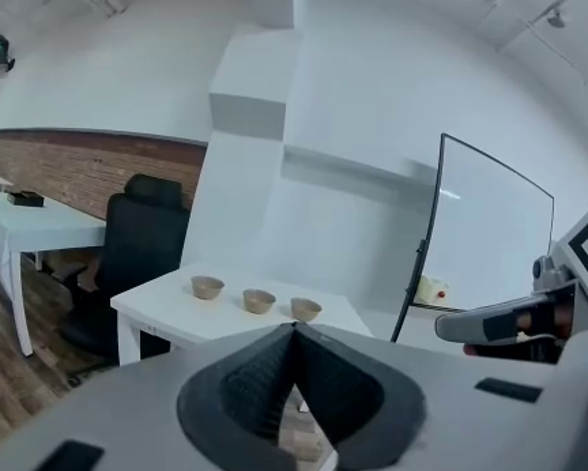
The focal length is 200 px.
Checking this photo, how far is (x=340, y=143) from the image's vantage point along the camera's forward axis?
3.322 ft

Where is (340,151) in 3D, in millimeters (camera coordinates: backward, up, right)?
(-1015, 439, 249)

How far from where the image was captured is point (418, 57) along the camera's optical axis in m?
0.970

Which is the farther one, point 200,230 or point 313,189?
point 313,189

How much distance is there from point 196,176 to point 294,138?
667 millimetres

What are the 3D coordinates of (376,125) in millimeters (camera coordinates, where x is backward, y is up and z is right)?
(-1006, 602, 459)

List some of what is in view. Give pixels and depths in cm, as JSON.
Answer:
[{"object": "black office chair", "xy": [139, 237], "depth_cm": 98.4}]

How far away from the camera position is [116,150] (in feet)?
3.842

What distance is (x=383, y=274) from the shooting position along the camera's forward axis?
1202mm

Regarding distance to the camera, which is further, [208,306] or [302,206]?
[302,206]

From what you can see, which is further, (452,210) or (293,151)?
(293,151)

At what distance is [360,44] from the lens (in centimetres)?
96.9

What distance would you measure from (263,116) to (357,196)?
688mm

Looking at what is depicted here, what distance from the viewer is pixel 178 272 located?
30.02 inches

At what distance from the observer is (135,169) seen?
1.188 m

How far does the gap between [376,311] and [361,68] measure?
1.495 metres

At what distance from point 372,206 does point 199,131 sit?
111.6 cm

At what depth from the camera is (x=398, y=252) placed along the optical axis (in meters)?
1.192
